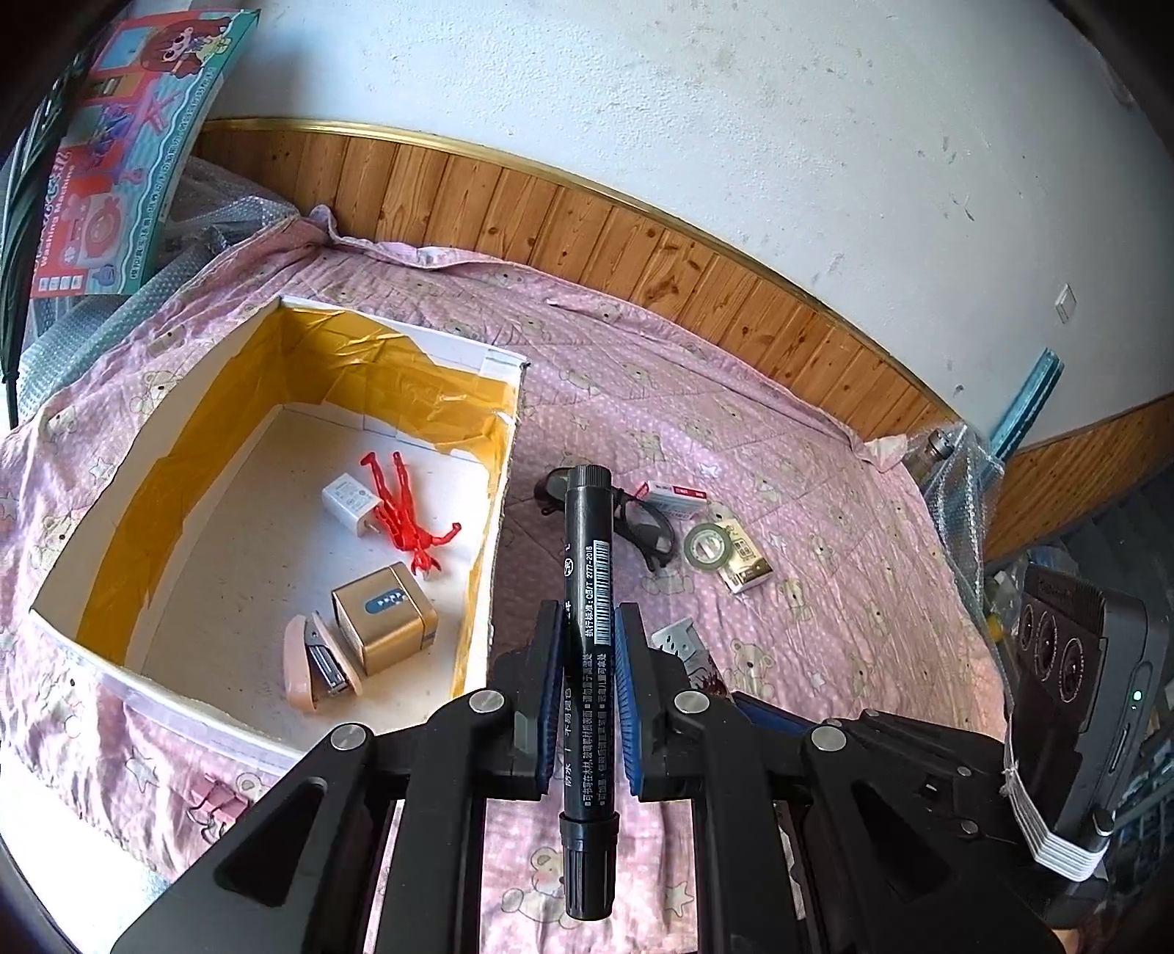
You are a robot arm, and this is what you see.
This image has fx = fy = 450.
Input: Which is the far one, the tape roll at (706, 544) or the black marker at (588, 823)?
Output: The tape roll
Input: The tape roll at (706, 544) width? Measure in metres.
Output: 0.049 metres
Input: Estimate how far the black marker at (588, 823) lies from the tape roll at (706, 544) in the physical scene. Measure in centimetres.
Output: 36.8 centimetres
